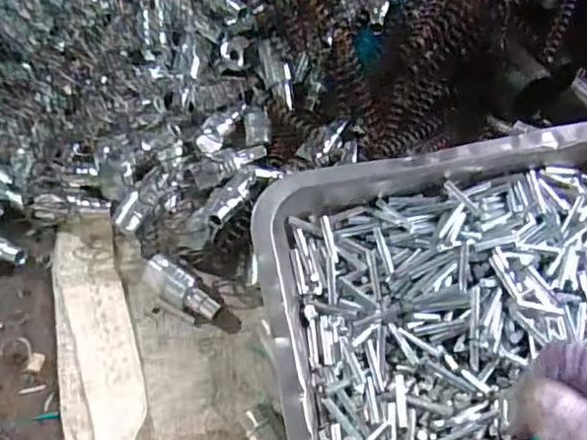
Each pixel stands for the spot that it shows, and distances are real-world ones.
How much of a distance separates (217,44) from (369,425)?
27.3 centimetres

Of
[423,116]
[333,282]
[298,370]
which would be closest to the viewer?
[298,370]

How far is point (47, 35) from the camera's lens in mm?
416

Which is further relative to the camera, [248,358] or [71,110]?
[71,110]

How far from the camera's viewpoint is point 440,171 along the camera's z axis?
352mm

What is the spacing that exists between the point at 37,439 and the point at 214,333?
0.109 meters

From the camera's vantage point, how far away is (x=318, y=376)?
1.040 feet

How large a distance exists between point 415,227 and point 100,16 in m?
0.255

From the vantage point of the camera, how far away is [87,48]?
1.352 ft

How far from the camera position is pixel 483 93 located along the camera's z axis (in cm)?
43.1

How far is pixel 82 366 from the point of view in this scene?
1.141 ft

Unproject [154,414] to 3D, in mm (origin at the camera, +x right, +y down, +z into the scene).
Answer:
(-77, 108, 332)

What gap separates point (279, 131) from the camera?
409mm

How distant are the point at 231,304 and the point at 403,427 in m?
0.127

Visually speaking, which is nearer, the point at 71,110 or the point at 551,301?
the point at 551,301

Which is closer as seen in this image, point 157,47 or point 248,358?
point 248,358

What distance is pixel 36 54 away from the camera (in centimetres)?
41.8

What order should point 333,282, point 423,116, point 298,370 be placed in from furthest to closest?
point 423,116 > point 333,282 > point 298,370

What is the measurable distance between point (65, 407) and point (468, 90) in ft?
1.118

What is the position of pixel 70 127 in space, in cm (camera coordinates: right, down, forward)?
(-14.7, -6.1, 40.4)

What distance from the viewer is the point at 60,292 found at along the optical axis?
370 mm

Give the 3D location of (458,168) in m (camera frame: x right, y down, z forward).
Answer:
(0.100, -0.031, 0.353)
